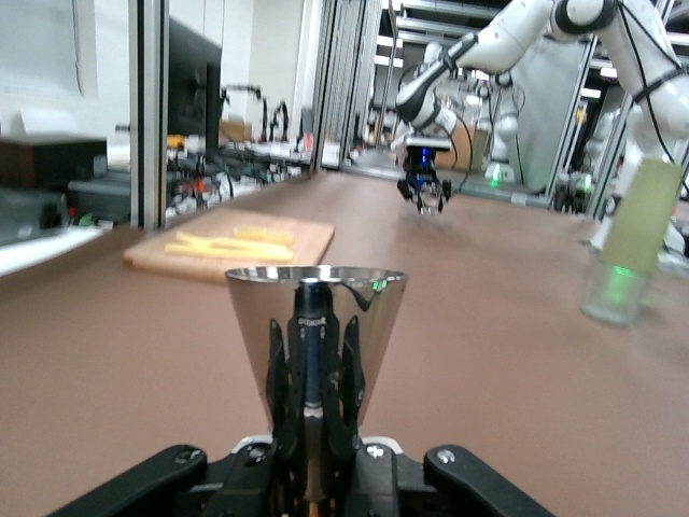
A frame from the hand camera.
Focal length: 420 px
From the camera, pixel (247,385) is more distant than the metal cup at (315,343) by 24.8 cm.
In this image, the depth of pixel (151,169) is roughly 63.3 cm.
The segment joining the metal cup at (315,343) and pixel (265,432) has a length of 5.1 cm.
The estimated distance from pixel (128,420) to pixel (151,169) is 45.0 cm.
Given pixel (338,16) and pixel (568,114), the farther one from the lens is pixel (568,114).
